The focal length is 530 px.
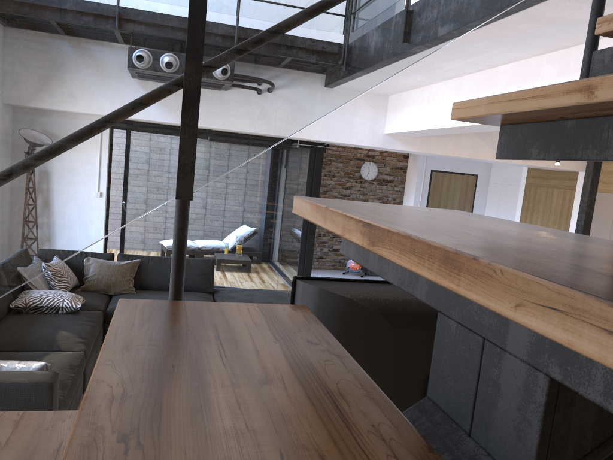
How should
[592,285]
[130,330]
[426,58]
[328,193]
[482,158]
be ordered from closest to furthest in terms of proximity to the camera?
[592,285]
[130,330]
[426,58]
[482,158]
[328,193]

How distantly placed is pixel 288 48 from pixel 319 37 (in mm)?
59

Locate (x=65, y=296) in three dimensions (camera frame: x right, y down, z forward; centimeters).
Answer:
(-193, 47, 426)

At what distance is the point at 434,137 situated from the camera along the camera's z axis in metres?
6.60

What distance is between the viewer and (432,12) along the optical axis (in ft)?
3.11

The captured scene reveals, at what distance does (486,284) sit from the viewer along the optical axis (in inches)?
13.3

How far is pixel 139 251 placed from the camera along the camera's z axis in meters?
7.11

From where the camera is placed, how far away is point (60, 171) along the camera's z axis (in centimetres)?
84

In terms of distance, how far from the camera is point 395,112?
6.14 m

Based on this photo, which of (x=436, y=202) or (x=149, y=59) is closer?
(x=149, y=59)

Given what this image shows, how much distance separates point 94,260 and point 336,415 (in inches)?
196

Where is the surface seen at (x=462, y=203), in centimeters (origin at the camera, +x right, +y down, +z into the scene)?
(303, -68, 1031)

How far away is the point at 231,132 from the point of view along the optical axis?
2.94 ft

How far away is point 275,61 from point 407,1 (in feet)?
0.86

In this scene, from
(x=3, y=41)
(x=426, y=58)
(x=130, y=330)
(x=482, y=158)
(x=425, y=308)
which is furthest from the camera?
(x=482, y=158)

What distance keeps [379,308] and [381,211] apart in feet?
0.92

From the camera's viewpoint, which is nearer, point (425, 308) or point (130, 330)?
point (130, 330)

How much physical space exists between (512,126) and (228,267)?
6364 mm

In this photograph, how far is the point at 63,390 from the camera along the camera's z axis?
9.74ft

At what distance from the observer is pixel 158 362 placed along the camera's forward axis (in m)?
0.59

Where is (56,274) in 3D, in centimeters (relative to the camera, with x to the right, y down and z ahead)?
(-217, 31, 461)

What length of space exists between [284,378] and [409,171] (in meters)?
10.1
